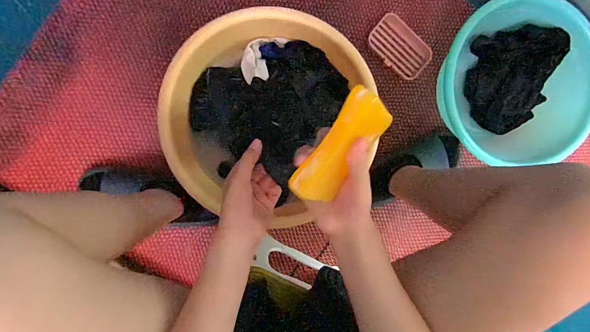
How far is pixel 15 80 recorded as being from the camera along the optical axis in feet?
2.04

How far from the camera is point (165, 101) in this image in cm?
53.8

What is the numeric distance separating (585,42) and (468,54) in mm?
199

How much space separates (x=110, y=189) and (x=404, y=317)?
0.55 metres

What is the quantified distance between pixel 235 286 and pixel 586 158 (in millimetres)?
910

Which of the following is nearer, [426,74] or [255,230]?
[255,230]

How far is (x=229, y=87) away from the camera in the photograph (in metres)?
0.61

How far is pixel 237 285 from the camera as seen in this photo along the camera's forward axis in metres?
0.38

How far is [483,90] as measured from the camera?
68.0cm

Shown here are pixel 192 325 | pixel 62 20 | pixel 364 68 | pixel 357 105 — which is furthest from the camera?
pixel 62 20

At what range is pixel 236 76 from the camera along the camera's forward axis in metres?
0.60

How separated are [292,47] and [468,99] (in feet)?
1.35

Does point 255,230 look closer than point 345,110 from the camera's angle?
No

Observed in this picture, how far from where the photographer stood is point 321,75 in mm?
608

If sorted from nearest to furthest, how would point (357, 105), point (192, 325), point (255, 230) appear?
point (357, 105) → point (192, 325) → point (255, 230)

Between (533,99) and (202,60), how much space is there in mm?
672

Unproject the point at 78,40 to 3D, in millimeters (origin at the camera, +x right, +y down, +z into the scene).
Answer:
(-409, -239, 656)

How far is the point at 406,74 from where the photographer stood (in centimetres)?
68.0

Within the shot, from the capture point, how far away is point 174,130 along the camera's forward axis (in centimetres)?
55.9

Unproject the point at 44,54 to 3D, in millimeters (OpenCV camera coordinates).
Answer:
(-452, -205, 634)

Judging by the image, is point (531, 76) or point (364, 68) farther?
point (531, 76)

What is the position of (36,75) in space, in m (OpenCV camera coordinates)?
(-0.469, -0.166, 0.640)

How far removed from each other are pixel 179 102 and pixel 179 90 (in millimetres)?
20
